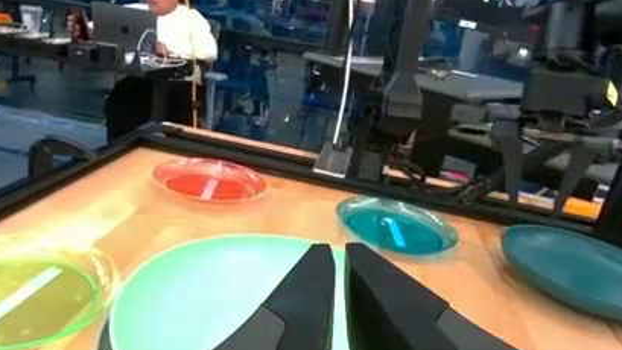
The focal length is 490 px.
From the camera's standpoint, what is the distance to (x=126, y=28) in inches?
83.39

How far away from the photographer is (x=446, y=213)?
72.6 centimetres

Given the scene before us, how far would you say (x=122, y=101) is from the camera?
8.147 ft

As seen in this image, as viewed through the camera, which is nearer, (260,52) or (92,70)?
(92,70)

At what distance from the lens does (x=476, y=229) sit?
2.256 feet

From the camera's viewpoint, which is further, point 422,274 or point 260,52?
point 260,52

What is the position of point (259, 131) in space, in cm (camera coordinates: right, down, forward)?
(-37.1, -30.6, 348.2)

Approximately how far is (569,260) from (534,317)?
0.160m

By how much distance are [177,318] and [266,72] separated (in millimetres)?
3159

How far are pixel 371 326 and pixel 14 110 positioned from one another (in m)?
4.000

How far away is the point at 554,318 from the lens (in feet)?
1.624

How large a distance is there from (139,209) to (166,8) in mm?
2012

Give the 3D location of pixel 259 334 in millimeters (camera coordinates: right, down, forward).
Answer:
(-7, 21, 65)

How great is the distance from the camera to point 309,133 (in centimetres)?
347.8

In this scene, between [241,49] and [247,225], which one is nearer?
[247,225]

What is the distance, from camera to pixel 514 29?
1220 mm

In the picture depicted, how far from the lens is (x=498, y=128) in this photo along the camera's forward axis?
49.0 cm

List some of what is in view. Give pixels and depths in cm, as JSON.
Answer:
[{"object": "table", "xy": [140, 215], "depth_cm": 53.4}]
